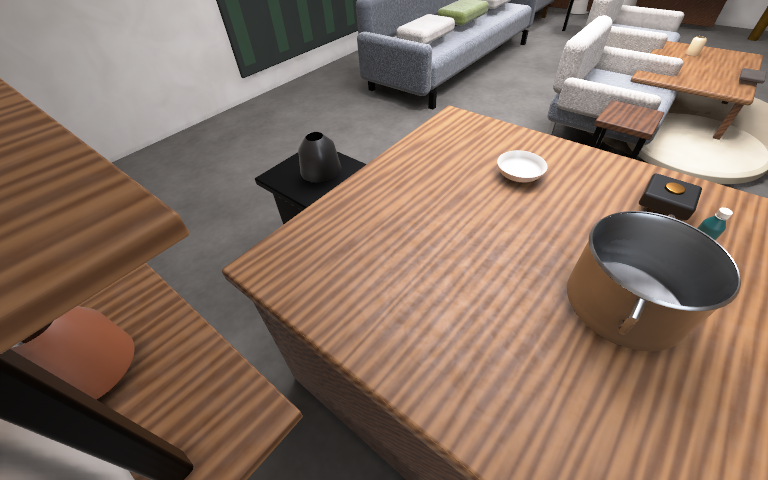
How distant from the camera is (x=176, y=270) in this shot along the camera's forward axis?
242.1 centimetres

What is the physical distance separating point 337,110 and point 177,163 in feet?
5.605

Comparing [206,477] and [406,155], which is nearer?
[206,477]

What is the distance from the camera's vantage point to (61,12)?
107.31 inches

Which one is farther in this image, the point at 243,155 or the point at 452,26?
the point at 452,26

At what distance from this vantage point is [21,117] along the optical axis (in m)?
0.545

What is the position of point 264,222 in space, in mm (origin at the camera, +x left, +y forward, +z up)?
(913, 2719, 134)

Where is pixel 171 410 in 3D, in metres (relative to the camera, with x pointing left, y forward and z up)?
(0.488, 0.817, -0.391)

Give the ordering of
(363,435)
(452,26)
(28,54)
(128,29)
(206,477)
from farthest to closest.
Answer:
(452,26) > (128,29) > (28,54) > (363,435) > (206,477)

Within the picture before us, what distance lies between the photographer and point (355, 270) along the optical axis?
3.945 ft

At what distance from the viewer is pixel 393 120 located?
3738 mm

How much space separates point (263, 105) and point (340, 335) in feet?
12.503

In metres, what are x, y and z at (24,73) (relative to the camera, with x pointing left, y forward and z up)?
(2.739, 2.710, 1.269)

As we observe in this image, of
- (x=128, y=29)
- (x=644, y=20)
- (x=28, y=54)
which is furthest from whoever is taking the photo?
(x=644, y=20)

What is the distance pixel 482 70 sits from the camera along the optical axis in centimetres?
454.1

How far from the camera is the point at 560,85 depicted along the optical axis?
2958mm

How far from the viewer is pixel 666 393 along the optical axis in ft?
2.901

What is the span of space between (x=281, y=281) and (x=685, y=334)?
45.17 inches

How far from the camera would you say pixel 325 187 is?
2.005 m

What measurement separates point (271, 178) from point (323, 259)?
1049 millimetres

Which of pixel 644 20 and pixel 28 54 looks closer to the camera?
pixel 28 54

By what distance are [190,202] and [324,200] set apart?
6.543 ft

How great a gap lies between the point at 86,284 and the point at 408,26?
4090 millimetres
